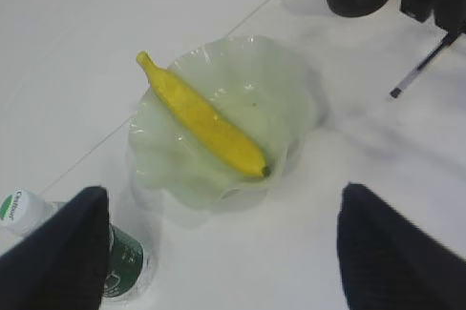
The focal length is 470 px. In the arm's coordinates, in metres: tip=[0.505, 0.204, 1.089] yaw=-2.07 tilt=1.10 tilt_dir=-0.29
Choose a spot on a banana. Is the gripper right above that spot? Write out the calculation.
Banana: at (218, 134)
Going straight down, the gripper lands: below the image
Error right in the image ≈ -0.118 m
Error up in the image ≈ 0.244 m
Image right, in the arm's axes = (cos(yaw), sin(yaw)) = (cos(-2.07), sin(-2.07)) = (-0.479, -0.878)
Image up, in the arm's axes = (-sin(yaw), cos(yaw)) = (0.878, -0.479)
Move = error right * image right + error up * image up = -0.118 * (-0.479, -0.878) + 0.244 * (0.878, -0.479) = (0.271, -0.013) m
New position = tip + move = (0.505, 0.204) + (0.271, -0.013) = (0.776, 0.191) m
Distance to move = sqrt(0.271^2 + (-0.013)^2) = 0.271 m
Lined up (within 0.02 m)? 0.271 >= 0.02, so no
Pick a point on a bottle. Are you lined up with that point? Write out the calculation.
Bottle: at (23, 213)
Going straight down, the gripper lands: below the image
Error right in the image ≈ -0.223 m
Error up in the image ≈ 0.108 m
Image right, in the arm's axes = (cos(yaw), sin(yaw)) = (cos(-2.07), sin(-2.07)) = (-0.479, -0.878)
Image up, in the arm's axes = (-sin(yaw), cos(yaw)) = (0.878, -0.479)
Move = error right * image right + error up * image up = -0.223 * (-0.479, -0.878) + 0.108 * (0.878, -0.479) = (0.202, 0.144) m
New position = tip + move = (0.505, 0.204) + (0.202, 0.144) = (0.707, 0.348) m
Distance to move = sqrt(0.202^2 + 0.144^2) = 0.248 m
Lined up (within 0.02 m)? 0.248 >= 0.02, so no
